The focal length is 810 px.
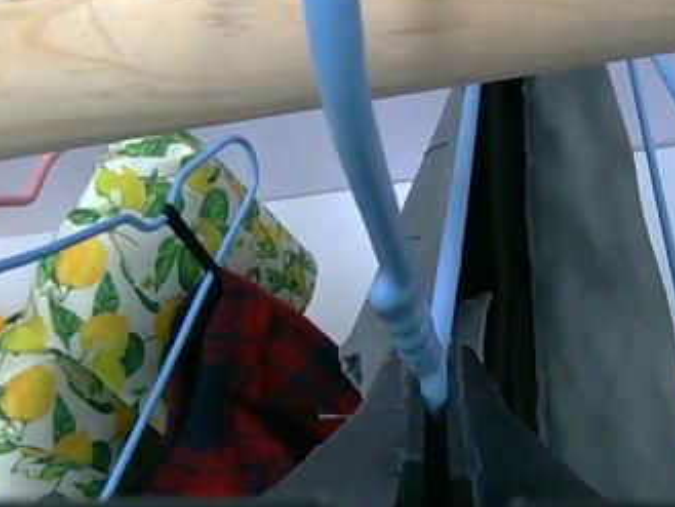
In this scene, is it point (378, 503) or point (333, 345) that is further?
point (333, 345)

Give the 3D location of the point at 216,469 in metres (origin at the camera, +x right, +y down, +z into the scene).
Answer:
(-0.051, 0.092, 0.352)

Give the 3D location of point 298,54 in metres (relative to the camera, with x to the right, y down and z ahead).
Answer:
(-0.004, -0.022, 0.089)

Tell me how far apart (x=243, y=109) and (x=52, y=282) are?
25.9cm

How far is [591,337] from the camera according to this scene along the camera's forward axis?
0.588 ft

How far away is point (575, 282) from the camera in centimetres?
18.5

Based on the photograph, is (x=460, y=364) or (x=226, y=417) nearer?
(x=460, y=364)

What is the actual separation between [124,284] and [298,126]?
1.315 feet

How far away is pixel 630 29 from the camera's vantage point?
0.084 m

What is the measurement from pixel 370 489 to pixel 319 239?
2.281 ft

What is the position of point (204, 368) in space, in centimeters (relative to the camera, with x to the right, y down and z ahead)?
(-5.3, 4.7, 33.7)

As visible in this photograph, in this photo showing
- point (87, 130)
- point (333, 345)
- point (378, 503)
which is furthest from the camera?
point (333, 345)

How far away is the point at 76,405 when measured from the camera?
333 millimetres

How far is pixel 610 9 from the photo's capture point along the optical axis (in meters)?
0.083

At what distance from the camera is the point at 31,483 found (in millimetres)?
321

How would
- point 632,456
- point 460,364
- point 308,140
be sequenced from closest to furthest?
point 460,364
point 632,456
point 308,140

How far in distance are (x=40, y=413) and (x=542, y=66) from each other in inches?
11.20

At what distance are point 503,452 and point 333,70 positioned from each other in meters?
0.047

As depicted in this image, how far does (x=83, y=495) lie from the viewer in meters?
0.336

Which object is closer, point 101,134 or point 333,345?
point 101,134

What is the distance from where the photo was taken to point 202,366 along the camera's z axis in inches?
13.31

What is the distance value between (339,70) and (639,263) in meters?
0.138

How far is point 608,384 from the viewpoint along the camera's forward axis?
0.577ft
